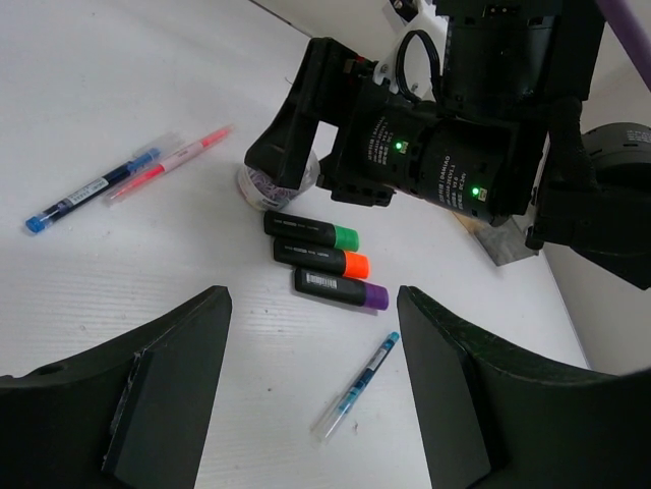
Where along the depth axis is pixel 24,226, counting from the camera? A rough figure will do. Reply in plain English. 246 mm.
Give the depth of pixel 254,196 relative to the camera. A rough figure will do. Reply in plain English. About 357 mm.
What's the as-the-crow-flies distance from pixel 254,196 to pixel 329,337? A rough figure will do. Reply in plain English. roughly 143 mm
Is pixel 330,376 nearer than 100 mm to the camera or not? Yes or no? No.
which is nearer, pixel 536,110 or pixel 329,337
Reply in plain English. Pixel 536,110, it seems.
